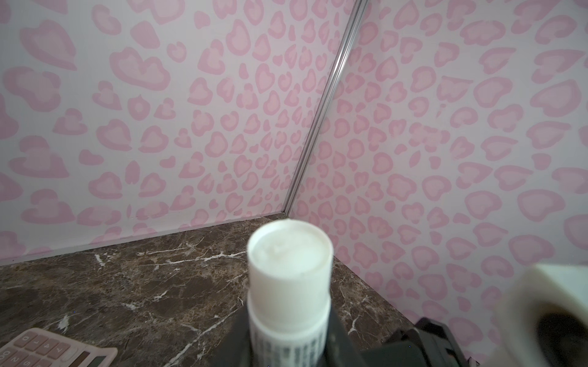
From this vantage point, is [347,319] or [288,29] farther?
[288,29]

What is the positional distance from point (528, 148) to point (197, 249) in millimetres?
866

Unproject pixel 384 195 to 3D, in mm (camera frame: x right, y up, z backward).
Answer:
(339, -41, -709)

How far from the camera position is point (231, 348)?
6.2 cm

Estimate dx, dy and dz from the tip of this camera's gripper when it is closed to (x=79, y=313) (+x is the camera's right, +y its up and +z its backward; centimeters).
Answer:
(-34.2, -15.3, -24.7)

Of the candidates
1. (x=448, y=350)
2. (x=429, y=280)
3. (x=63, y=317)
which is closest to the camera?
(x=448, y=350)

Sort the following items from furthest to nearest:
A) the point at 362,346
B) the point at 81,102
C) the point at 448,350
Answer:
the point at 362,346
the point at 81,102
the point at 448,350

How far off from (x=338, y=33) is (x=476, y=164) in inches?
23.52

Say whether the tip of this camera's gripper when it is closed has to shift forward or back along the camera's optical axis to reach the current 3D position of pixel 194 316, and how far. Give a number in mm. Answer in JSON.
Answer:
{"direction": "forward", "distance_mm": 306}

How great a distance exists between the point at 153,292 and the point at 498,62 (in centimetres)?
96.4

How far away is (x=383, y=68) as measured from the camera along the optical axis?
2.316ft

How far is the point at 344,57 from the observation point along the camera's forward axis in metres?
0.78

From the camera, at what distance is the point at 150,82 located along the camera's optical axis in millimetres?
437

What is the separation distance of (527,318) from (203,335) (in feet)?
1.47

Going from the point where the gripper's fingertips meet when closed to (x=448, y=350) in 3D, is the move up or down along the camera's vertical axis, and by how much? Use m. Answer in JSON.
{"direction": "down", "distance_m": 0.035}

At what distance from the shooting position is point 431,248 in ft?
2.05

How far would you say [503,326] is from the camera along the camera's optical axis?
0.07 m

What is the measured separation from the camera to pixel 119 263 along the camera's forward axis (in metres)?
0.44

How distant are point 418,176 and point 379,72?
36.0cm

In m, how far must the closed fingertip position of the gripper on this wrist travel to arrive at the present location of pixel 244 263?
0.51

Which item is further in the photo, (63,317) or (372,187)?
(372,187)

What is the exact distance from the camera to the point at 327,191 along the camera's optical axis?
84.7 centimetres

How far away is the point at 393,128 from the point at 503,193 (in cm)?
32.3

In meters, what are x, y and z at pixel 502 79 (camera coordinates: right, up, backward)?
(0.557, 0.248, -0.528)

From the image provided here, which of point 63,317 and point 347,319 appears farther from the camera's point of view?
point 347,319

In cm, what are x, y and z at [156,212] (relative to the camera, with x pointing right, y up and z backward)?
(-35.1, -7.4, -55.9)

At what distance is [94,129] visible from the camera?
405 mm
